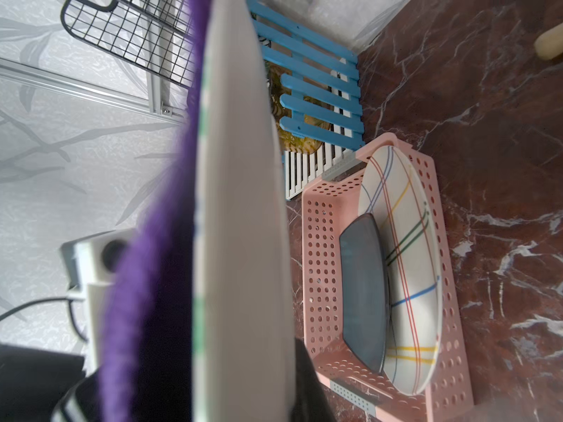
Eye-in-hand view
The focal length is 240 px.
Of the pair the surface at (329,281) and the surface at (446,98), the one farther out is the surface at (329,281).
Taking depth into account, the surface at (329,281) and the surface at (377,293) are 14.4 cm apart.
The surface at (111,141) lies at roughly 66.7 cm from the camera.
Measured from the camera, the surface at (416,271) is 22.0 cm away.
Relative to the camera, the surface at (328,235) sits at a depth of 44.3 cm.
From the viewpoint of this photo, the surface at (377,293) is 28.4 cm away.
